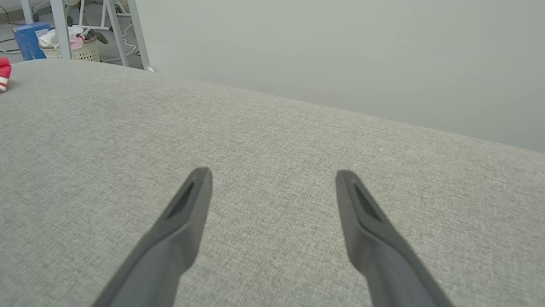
Looking at this photo, would you say the point at [261, 142] is nearer to the camera than the point at [200, 71]?
Answer: Yes
Quick check: how far is the point at [58, 103] from the point at [358, 221]?
Answer: ~33.5 cm
Can you tell how far the point at [442, 32] is from the camera?
Answer: ~41.4 cm
